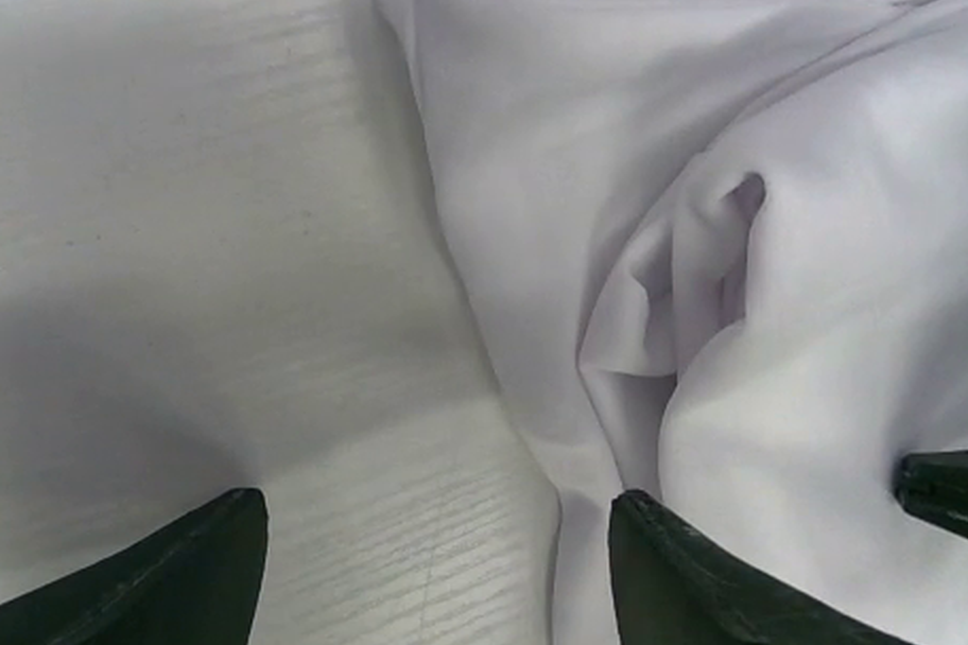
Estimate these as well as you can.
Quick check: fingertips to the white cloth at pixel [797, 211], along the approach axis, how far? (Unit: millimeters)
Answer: 24
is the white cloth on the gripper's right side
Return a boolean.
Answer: true
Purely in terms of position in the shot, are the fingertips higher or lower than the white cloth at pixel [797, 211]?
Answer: lower
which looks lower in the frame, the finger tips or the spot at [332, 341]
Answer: the finger tips
